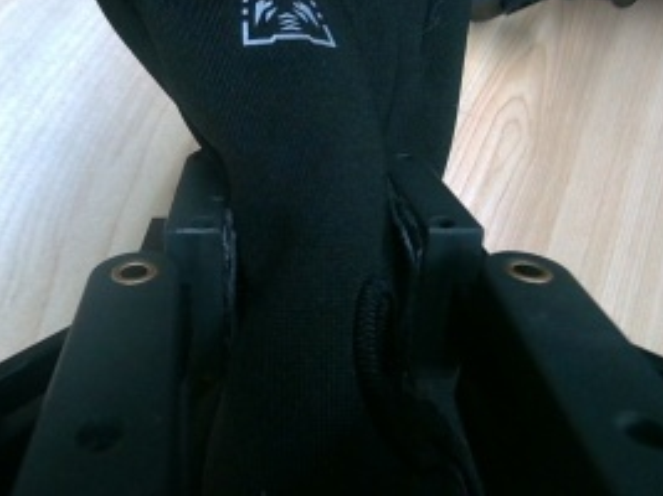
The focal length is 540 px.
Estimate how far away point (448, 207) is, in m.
0.087
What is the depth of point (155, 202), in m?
0.206
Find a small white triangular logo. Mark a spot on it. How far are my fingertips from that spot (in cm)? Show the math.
Where the fingertips would meet: pixel (311, 208), depth: about 11.2 cm
Small white triangular logo: pixel (286, 11), depth: about 9.6 cm
Forward = object depth - fingertip depth = 9.6 - 11.2 = -1.6 cm
Right of the fingertips: about -0.6 cm
Down from the fingertips: about -3.5 cm
Distance = sqrt(forward^2 + right^2 + down^2) = sqrt((-1.6)^2 + (-0.6)^2 + (-3.5)^2) = 3.9 cm
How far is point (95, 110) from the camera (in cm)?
21.2
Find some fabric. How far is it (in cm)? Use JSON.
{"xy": [309, 224], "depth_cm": 8.8}
